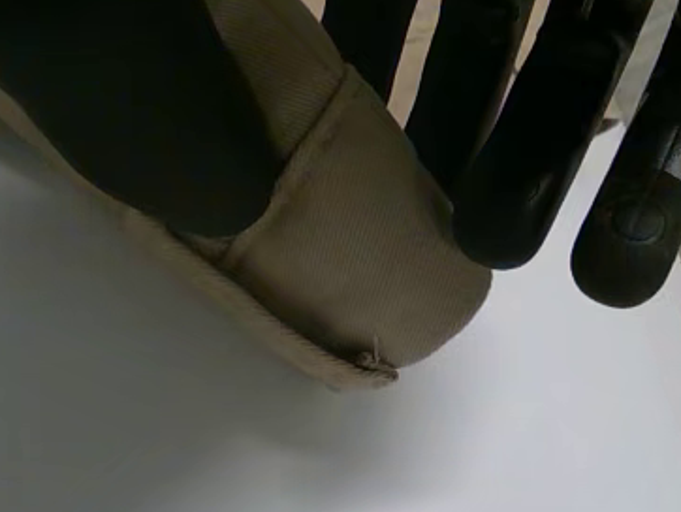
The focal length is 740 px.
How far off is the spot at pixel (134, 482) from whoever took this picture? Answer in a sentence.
The spot at pixel (134, 482) has a depth from the camera of 0.126 meters.

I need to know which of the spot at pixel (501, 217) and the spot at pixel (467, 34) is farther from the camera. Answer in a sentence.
Depth comparison of the spot at pixel (501, 217) and the spot at pixel (467, 34): the farther is the spot at pixel (467, 34).

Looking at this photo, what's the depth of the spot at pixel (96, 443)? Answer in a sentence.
From where the picture was taken, the spot at pixel (96, 443) is about 0.125 meters away.

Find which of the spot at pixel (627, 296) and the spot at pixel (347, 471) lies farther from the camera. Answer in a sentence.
Depth comparison of the spot at pixel (627, 296) and the spot at pixel (347, 471): the farther is the spot at pixel (347, 471).

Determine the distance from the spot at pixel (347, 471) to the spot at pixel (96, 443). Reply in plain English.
Straight-line distance, the spot at pixel (347, 471) to the spot at pixel (96, 443): 0.061 meters.

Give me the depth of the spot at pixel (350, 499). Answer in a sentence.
From the look of it, the spot at pixel (350, 499) is 0.163 meters from the camera.

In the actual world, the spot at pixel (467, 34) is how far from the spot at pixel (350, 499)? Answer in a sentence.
Going straight from the spot at pixel (467, 34) to the spot at pixel (350, 499) covers 0.101 meters.

